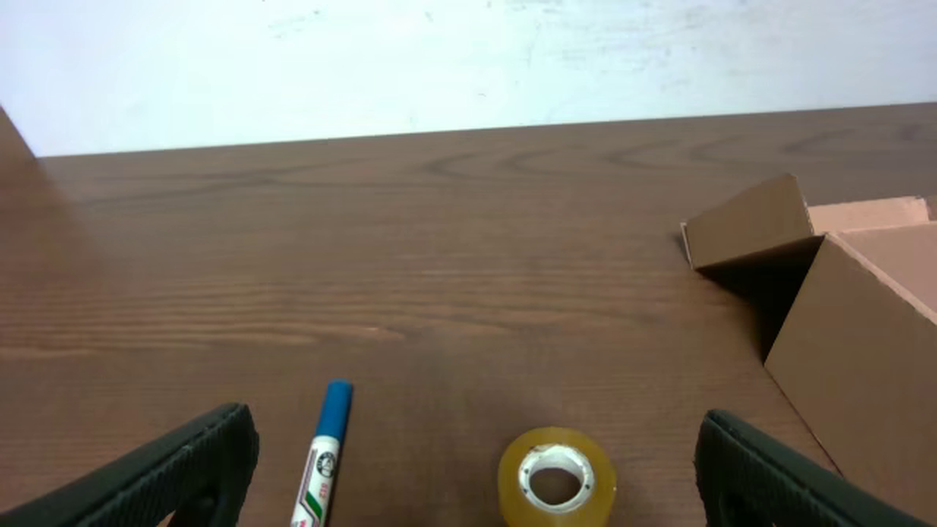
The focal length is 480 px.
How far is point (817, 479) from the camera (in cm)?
6.6
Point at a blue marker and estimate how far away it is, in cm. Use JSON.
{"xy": [333, 409], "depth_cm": 27.0}
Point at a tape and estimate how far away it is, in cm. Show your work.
Position in the image: (551, 448)
Edges: (498, 477), (615, 477)
Apparent size = 615 - 498 = 117 px
Physical size ≈ 5.6 cm
Distance = focal length · physical size / apparent size = 480 · 5.6 / 117 = 23.0 cm
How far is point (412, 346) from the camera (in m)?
0.324
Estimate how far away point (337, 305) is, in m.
0.361
